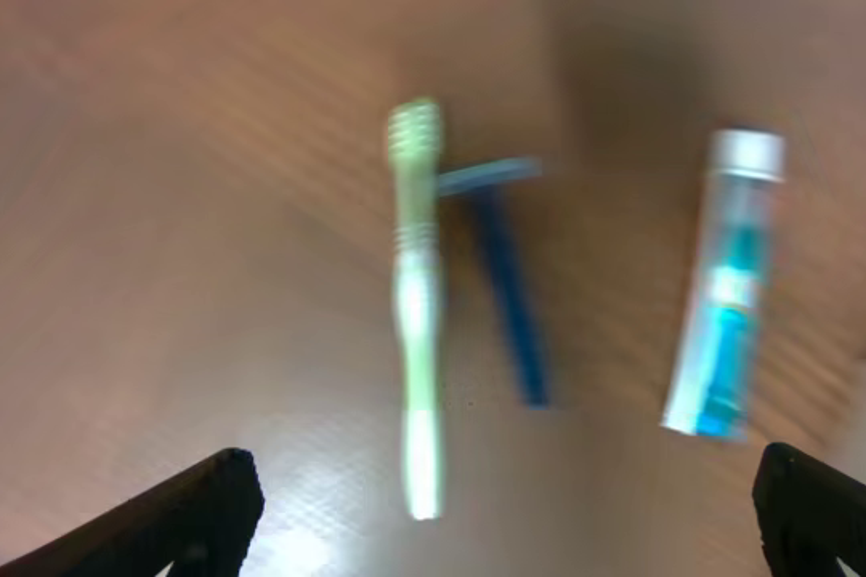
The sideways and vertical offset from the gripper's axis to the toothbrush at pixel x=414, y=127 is 3.8 cm to the left and 3.2 cm up.
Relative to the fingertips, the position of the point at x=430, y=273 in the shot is higher.
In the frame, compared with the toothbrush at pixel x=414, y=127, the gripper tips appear lower.
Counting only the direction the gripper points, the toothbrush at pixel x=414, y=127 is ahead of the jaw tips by 18.7 cm.
